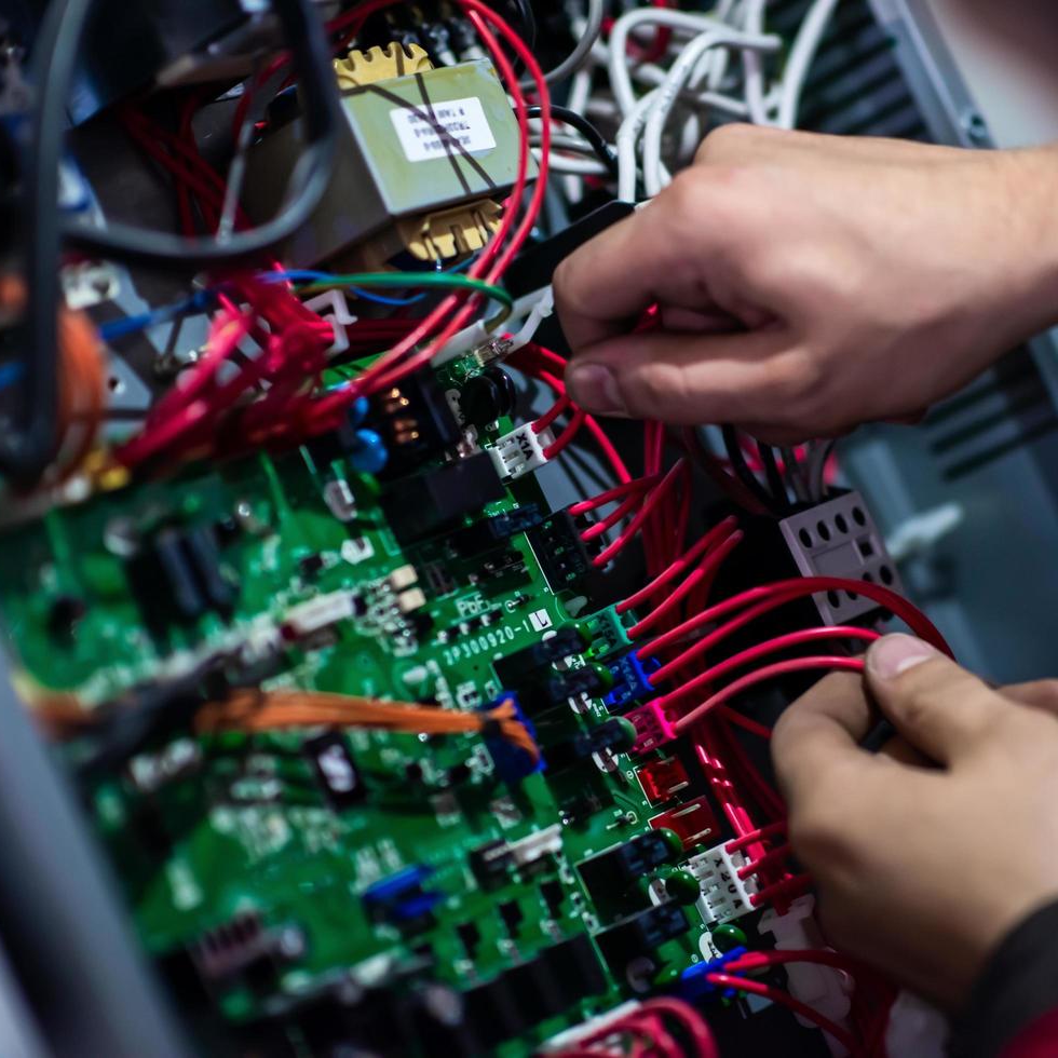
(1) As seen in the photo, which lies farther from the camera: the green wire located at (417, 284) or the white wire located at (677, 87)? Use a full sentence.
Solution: Out of the green wire located at (417, 284) and the white wire located at (677, 87), the one further from the camera is the white wire.
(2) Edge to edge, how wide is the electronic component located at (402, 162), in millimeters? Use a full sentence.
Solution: The true width of the electronic component located at (402, 162) is 69 millimeters.
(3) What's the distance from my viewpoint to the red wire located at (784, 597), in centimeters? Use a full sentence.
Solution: The depth of the red wire located at (784, 597) is 46.8 centimeters.
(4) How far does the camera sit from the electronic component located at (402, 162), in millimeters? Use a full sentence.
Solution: The camera sees the electronic component located at (402, 162) at a depth of 442 millimeters.
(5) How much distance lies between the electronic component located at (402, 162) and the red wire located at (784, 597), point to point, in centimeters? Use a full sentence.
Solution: The red wire located at (784, 597) lies at a distance from the electronic component located at (402, 162) of about 14.7 centimeters.
